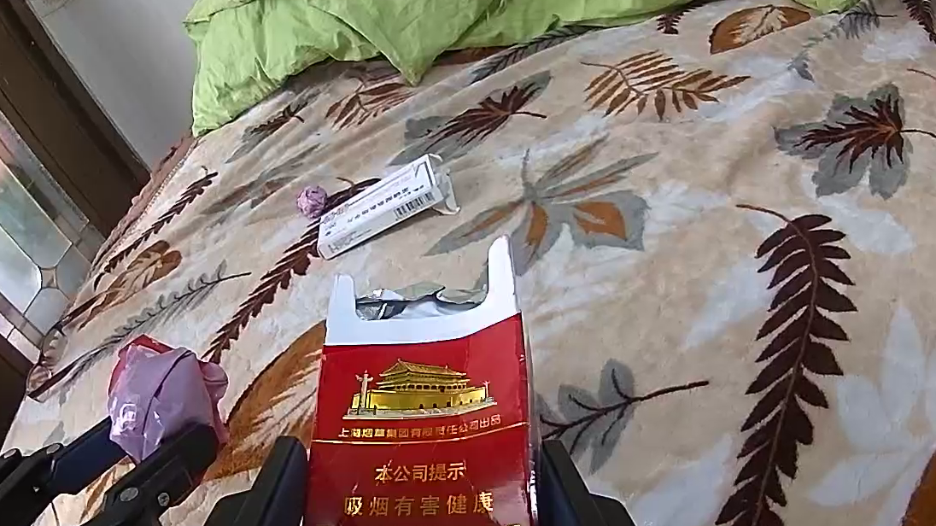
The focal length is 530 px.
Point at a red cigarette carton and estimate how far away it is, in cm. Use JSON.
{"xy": [422, 473], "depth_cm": 11.2}
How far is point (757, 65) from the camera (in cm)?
37.2
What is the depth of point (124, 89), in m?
1.100
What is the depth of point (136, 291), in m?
0.555
